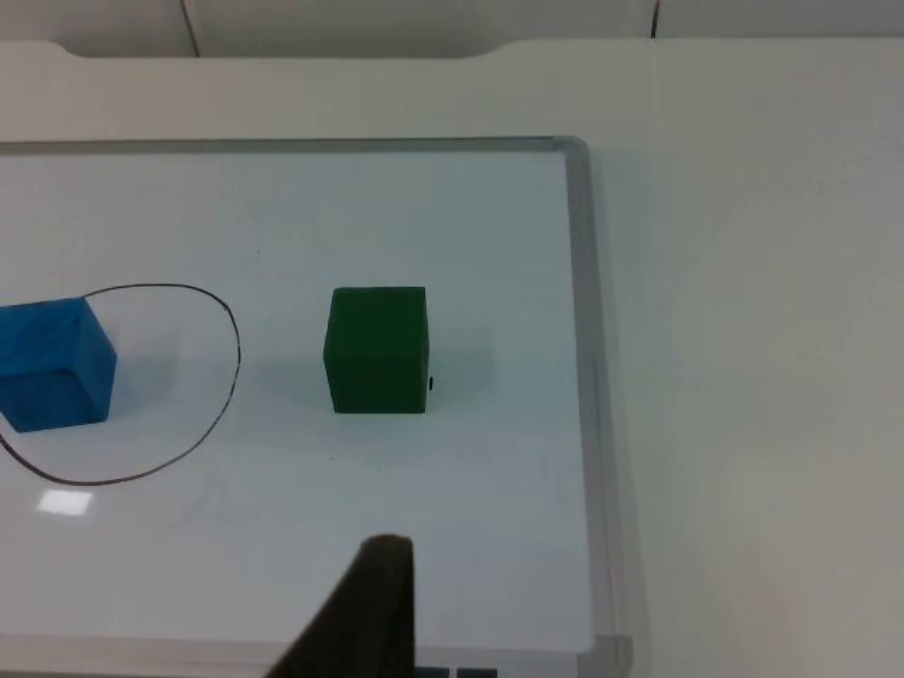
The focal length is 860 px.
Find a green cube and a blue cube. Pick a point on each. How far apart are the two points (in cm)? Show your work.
Green cube: at (377, 351), depth ≈ 42.2 cm
Blue cube: at (55, 362), depth ≈ 43.0 cm
Offset in the image plane ≈ 16.0 cm
Depth offset = 43.0 − 42.2 = 0.8 cm
Distance = √(offset in the image plane² + depth offset²) = √(16.0² + 0.8²) = 16.0 cm
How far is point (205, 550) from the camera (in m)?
0.415
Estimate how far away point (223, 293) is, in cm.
52.9
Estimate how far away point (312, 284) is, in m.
0.529
